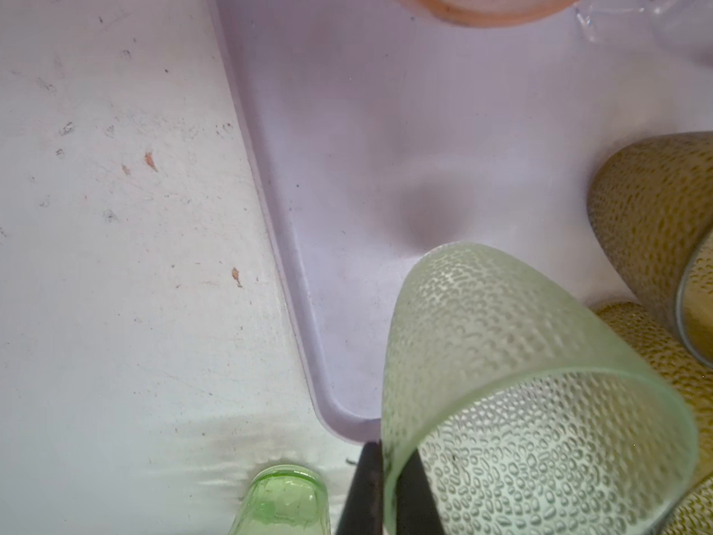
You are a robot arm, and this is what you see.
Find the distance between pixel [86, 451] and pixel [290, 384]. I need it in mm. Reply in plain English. Pixel [86, 451] and pixel [290, 384] are 142 millimeters apart.
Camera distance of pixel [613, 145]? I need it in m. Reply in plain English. The estimated depth of pixel [613, 145] from the camera is 0.162 meters.
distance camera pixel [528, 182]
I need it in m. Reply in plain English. The depth of pixel [528, 182] is 0.171 meters.
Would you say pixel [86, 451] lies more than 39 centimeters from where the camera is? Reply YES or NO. NO
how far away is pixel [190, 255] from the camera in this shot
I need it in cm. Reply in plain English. The depth of pixel [190, 255] is 19.6 centimeters.
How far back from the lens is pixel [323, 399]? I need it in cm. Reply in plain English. Along the camera's viewing axis, pixel [323, 399] is 22.8 centimeters out.
